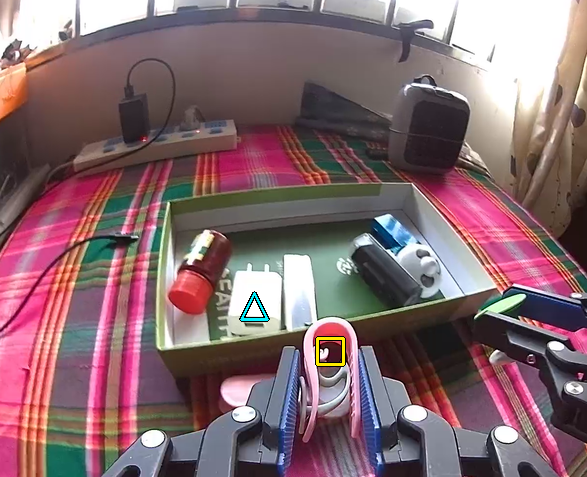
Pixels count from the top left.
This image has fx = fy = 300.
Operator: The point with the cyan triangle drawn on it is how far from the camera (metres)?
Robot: About 0.183 meters
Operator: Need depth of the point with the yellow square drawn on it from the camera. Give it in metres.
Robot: About 0.118 meters
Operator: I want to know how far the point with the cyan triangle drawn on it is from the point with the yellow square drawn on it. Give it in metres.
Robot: About 0.076 meters
